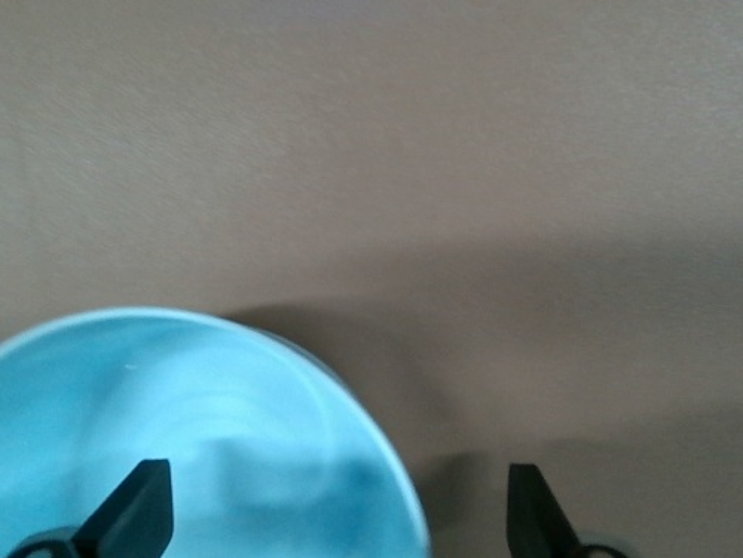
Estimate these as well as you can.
The alignment correction needed for the blue bowl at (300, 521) in the end effector's frame is 0.013 meters left and 0.013 meters down.
The blue bowl sits 0.164 meters from the camera.
